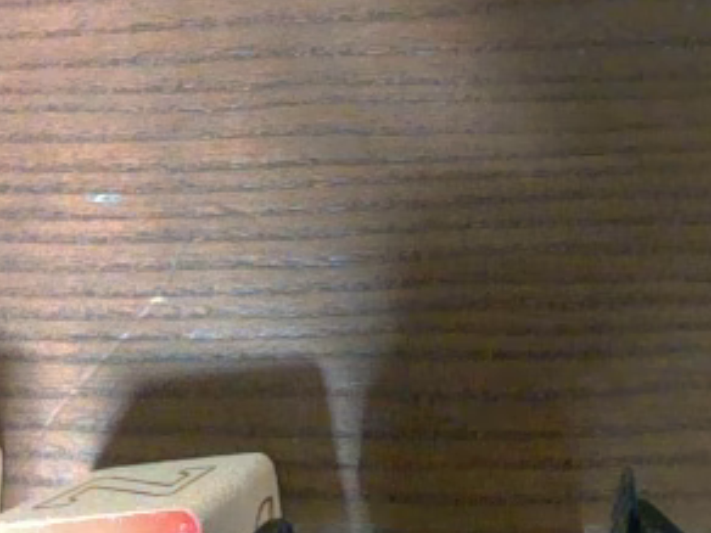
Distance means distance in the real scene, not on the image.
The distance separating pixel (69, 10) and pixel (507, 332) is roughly eighty-four millimetres.
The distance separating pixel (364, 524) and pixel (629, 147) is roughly sixty-eight millimetres.
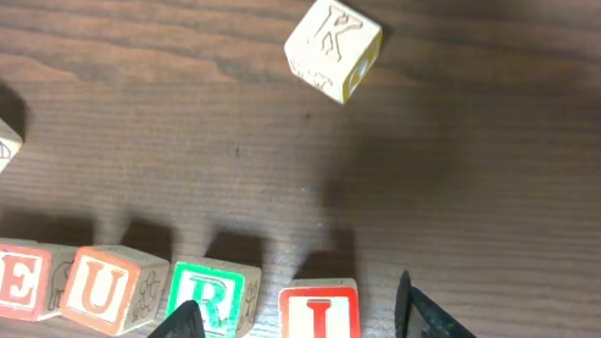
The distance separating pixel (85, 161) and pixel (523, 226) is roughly two hundred fourteen millimetres.
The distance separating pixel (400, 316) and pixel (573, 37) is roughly one hundred seventy-two millimetres.
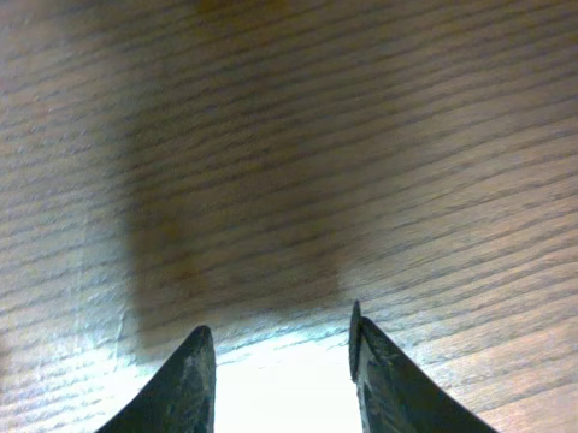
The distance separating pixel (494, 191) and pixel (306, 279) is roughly fifty-nine millimetres.
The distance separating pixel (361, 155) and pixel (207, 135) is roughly forty-one millimetres.
